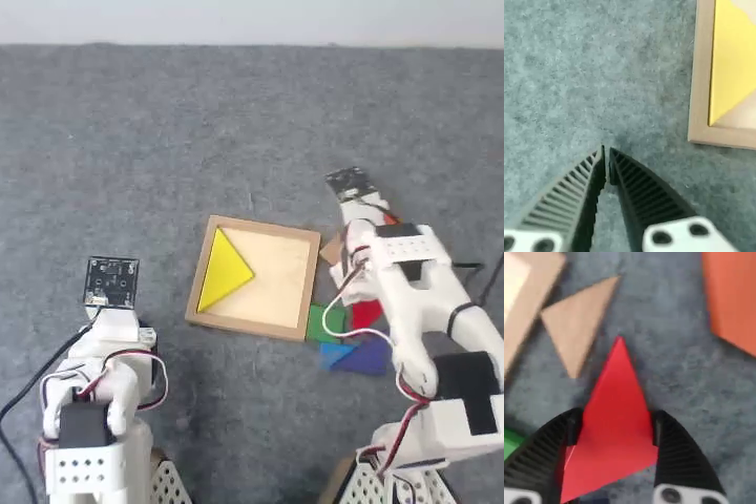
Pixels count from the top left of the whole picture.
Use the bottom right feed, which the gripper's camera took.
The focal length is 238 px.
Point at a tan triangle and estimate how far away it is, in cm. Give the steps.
Pixel: (575, 325)
Edges: (547, 307), (597, 328)
Span in the image = sqrt((597 - 547)**2 + (328 - 307)**2) = 54 px
Real span ~ 2.2 cm
Depth = focal length * real span / span in the image = 238 * 2.2 / 54 = 9.7 cm
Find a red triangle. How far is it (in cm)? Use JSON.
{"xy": [617, 383], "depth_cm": 10.6}
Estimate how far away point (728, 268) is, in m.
0.091
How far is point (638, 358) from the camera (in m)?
0.111
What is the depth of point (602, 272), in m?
0.099
